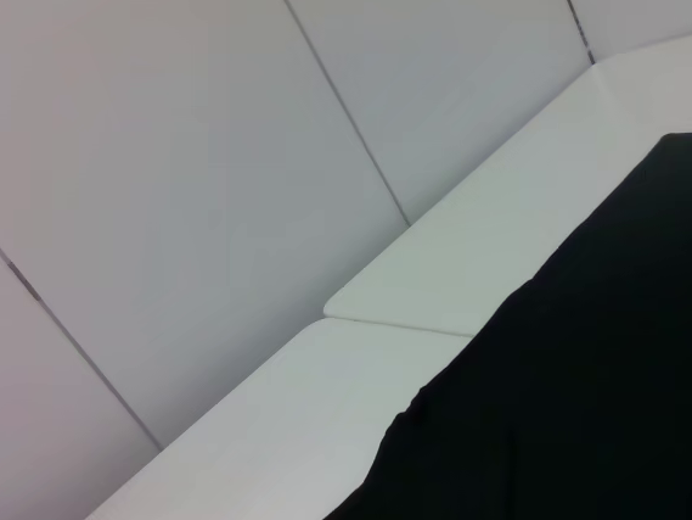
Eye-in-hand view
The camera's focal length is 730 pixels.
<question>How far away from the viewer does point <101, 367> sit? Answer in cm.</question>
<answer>79.2 centimetres</answer>
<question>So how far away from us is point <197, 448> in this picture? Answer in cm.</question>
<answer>71.1 centimetres</answer>
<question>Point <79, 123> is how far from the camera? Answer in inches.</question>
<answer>29.5 inches</answer>
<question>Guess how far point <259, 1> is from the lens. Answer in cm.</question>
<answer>81.6 centimetres</answer>
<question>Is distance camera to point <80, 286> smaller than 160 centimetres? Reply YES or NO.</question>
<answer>YES</answer>
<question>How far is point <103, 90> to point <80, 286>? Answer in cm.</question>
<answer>20.0 centimetres</answer>
